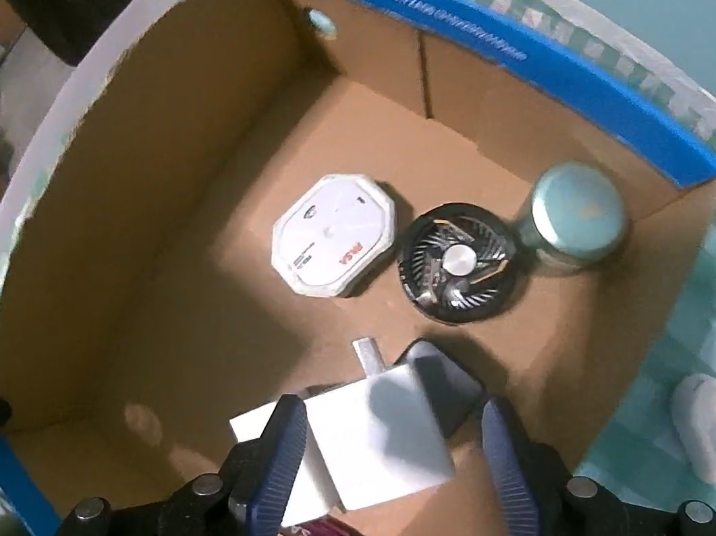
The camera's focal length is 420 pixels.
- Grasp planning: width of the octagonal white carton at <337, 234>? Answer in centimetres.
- Approx. 6.9 centimetres
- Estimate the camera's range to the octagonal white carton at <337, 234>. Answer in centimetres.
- Approx. 20.8 centimetres
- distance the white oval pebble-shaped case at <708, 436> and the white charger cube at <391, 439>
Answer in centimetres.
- Approx. 18.0 centimetres
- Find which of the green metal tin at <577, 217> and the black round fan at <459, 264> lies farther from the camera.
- The black round fan
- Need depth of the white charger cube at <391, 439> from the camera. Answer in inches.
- Approx. 6.1 inches
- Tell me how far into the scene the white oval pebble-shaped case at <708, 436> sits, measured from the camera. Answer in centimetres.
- Approx. 17.5 centimetres
